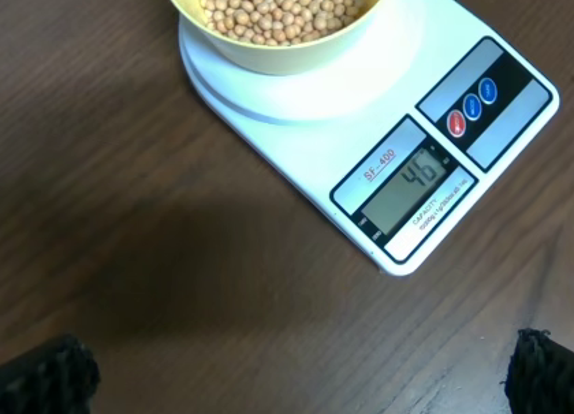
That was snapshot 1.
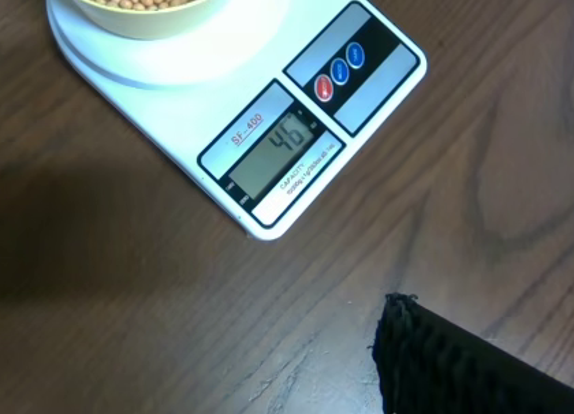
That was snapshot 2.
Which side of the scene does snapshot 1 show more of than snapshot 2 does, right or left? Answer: Left
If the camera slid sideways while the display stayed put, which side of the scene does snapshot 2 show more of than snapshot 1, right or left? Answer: Right
